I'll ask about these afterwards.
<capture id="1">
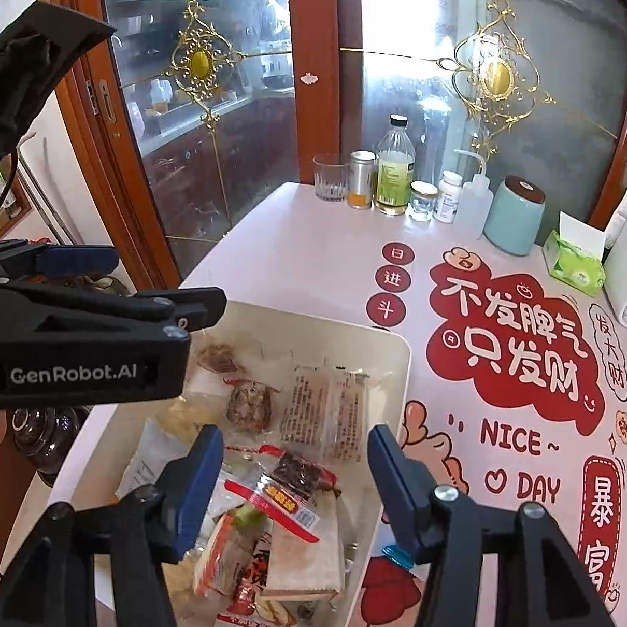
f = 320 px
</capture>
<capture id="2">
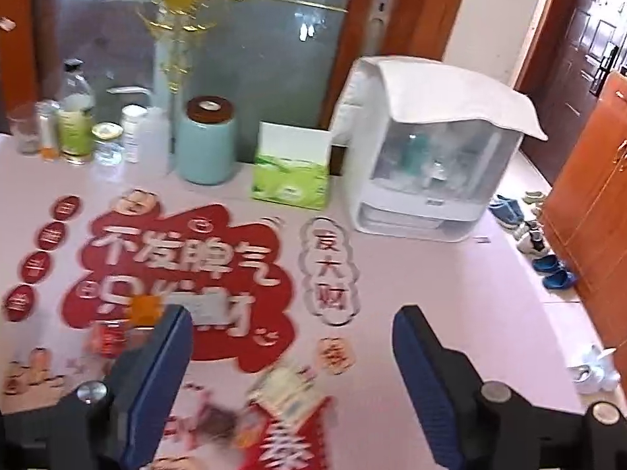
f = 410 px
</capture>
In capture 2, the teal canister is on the left.
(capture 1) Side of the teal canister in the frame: right.
